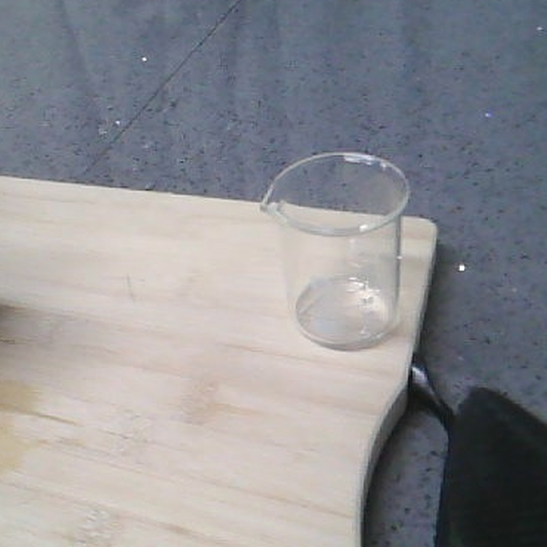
Is the wooden board at column 160, row 450 on the left-hand side of the gripper? Yes or no?
yes
what vertical direction in the picture gets the gripper away from the wooden board at column 160, row 450, down or up?
up
